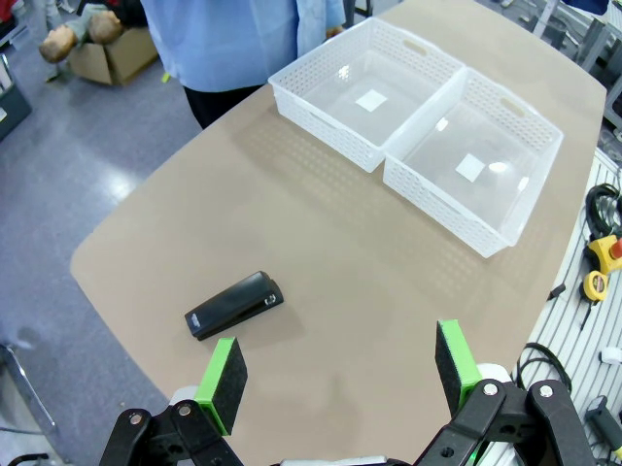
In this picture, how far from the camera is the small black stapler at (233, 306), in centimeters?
The camera sees the small black stapler at (233, 306) at a depth of 39.0 cm.

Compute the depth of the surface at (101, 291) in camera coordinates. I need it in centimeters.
Seen from the camera, the surface at (101, 291) lies at a depth of 44.1 cm.

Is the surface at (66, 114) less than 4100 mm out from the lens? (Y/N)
Y.

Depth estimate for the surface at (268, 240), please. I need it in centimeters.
The surface at (268, 240) lies at roughly 47.8 cm from the camera.

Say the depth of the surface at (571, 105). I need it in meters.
The surface at (571, 105) sits 0.636 m from the camera.

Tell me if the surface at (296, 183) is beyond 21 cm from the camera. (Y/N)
Y.

